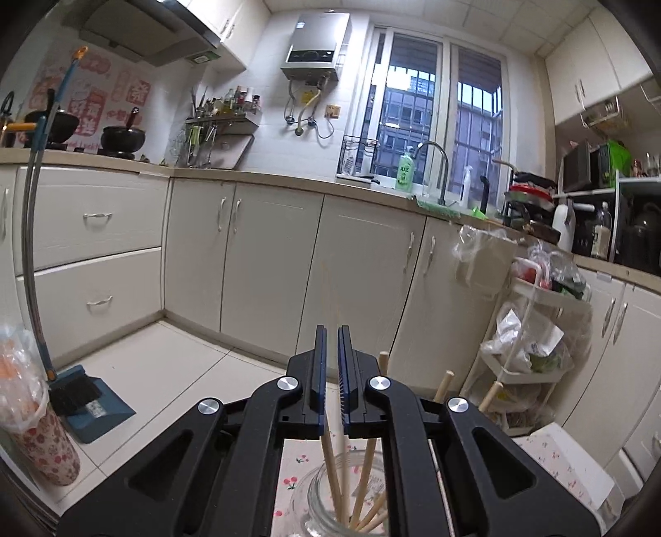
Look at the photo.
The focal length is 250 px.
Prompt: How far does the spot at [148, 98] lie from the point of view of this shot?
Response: 1041 millimetres

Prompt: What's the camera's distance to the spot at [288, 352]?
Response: 1038 millimetres

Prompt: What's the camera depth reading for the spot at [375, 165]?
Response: 1439 millimetres

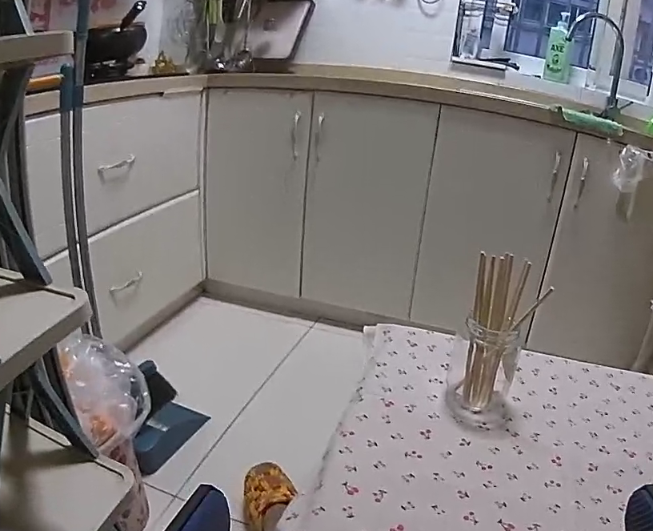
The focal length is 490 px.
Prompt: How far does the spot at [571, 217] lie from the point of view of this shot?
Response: 1230 millimetres

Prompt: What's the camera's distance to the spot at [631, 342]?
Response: 1259 millimetres

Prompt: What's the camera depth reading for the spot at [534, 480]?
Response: 467 millimetres

